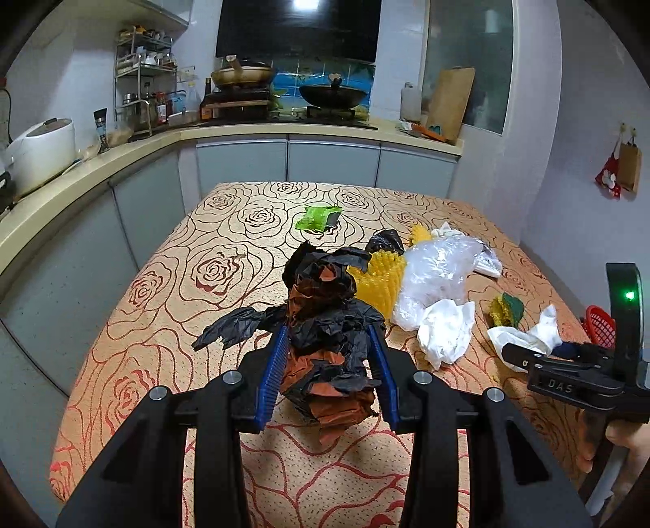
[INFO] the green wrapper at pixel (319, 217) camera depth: 36.3 cm
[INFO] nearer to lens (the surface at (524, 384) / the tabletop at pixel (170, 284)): The surface at (524, 384)
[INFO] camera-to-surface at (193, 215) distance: 39.3 cm
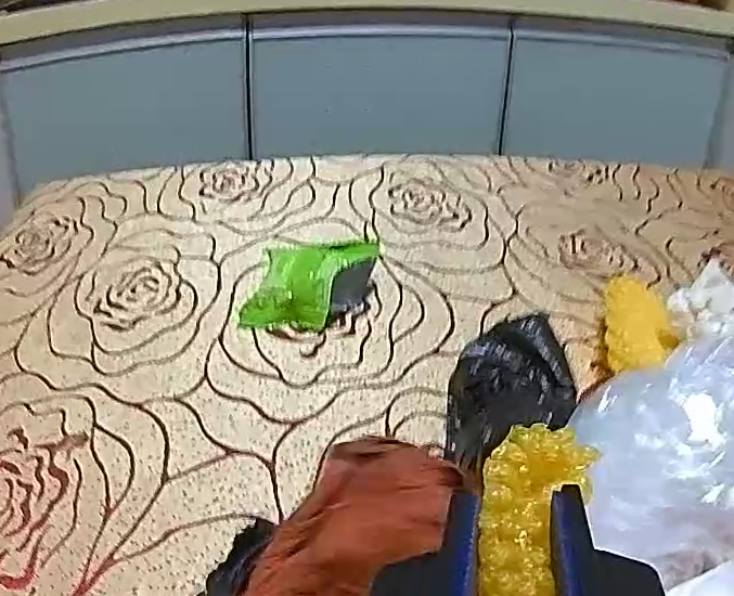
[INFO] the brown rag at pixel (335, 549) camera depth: 15.4 cm
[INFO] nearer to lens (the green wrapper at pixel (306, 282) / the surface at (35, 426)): The surface at (35, 426)
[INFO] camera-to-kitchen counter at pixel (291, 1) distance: 82.0 cm
